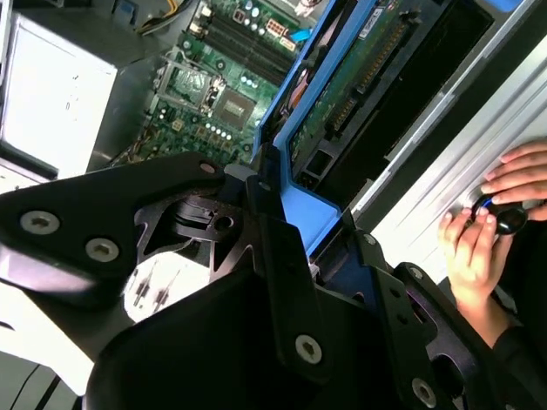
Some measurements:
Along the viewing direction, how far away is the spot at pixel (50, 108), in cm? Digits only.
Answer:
29.0
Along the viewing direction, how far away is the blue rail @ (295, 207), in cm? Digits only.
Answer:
13.6
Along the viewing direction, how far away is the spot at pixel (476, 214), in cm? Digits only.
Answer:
47.4
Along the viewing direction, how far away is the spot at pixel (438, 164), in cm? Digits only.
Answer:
47.3
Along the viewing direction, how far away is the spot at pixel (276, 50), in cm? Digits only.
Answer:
38.5
